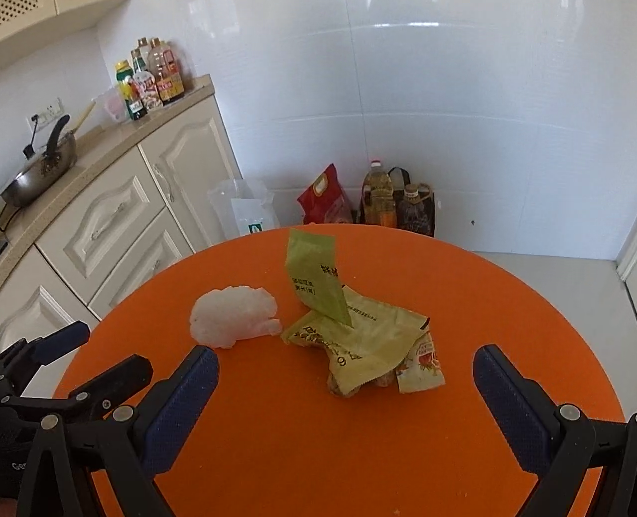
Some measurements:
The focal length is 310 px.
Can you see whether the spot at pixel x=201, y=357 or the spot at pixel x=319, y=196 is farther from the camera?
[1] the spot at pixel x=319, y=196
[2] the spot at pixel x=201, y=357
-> [1]
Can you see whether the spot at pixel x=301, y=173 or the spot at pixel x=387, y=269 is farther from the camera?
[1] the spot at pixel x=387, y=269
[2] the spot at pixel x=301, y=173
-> [2]
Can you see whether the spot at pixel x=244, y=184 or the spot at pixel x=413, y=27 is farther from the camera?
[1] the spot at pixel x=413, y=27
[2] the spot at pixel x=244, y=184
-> [2]
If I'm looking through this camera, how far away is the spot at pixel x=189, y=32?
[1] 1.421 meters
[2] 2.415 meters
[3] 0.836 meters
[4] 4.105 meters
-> [3]
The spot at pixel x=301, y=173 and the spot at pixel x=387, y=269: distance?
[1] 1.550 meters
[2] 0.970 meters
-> [2]
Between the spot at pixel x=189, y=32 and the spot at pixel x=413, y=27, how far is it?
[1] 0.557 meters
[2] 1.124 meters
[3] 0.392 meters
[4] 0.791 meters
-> [4]
